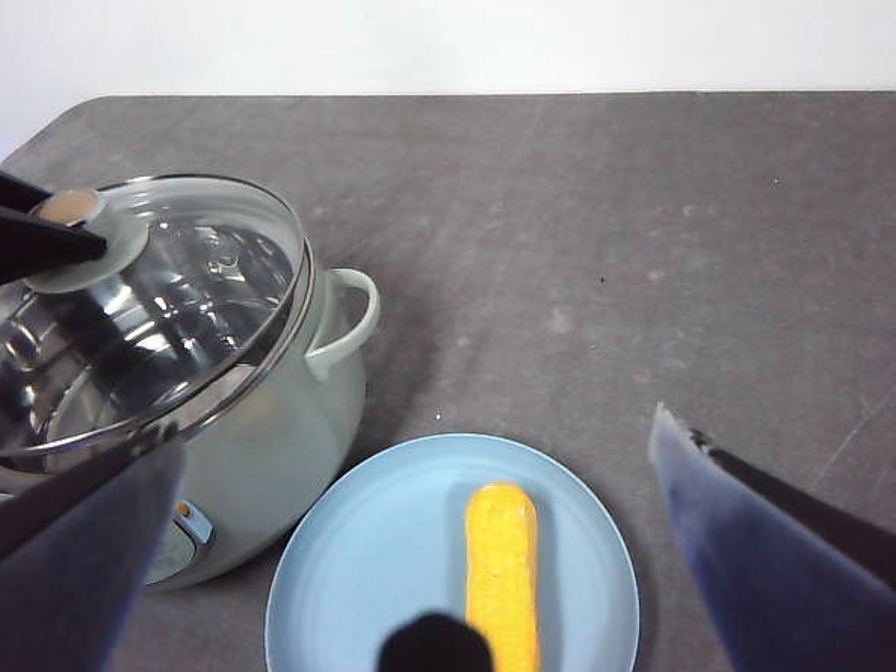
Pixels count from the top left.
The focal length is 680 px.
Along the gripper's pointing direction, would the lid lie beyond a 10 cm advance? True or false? true
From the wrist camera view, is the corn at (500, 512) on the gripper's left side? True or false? false
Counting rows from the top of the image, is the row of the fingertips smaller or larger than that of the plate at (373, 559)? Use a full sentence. The row number is smaller for the fingertips.
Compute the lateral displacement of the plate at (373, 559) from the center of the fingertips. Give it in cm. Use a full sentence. The off-center distance of the plate from the gripper centerline is 3.0 cm to the left.
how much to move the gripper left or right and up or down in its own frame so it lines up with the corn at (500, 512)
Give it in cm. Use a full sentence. To center the corn at (500, 512) on the tool axis, the gripper moves 4.2 cm to the right and 16.8 cm down.
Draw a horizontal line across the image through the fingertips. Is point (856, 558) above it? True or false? False.
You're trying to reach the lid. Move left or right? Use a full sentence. With respect to the fingers, the lid is located on the left.
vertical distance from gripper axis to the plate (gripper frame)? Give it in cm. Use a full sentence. Viewed through the wrist-mounted camera, the plate is displaced vertically from the gripper's boresight by 21.5 cm down.
